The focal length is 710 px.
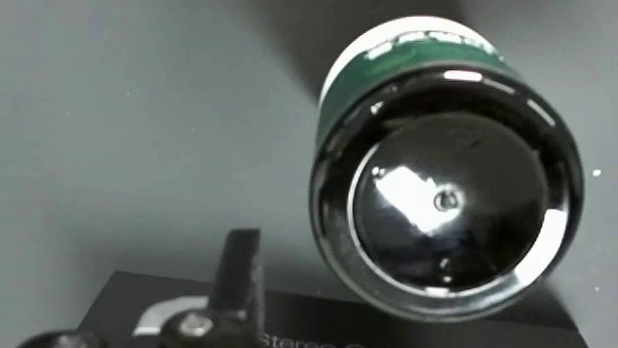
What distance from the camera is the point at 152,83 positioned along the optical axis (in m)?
0.273

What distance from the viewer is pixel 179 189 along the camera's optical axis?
0.287 meters

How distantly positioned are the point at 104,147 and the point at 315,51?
0.299 feet

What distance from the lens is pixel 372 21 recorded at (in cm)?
26.1

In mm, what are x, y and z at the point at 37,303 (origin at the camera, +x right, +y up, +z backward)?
(-116, -55, -309)

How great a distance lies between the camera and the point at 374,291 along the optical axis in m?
0.169

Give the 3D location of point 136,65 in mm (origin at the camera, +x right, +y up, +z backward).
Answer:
(-65, 41, -270)

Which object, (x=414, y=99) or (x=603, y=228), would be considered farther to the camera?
(x=603, y=228)

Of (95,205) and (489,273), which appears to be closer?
(489,273)

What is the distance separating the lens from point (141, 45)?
0.268 m

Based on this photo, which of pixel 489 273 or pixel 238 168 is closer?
pixel 489 273

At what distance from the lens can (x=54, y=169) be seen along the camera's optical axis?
28.7 cm

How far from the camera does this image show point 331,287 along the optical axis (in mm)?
299

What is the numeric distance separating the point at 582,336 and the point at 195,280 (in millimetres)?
166

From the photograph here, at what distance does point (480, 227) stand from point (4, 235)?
213 millimetres

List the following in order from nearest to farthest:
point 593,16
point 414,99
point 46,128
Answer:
point 414,99
point 593,16
point 46,128

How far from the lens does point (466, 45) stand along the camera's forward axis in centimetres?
18.0

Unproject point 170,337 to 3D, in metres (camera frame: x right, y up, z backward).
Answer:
(-0.021, -0.025, -0.111)

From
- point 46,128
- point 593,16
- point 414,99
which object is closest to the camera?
point 414,99

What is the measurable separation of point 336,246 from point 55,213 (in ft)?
0.553

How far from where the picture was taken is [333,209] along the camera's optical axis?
161 mm
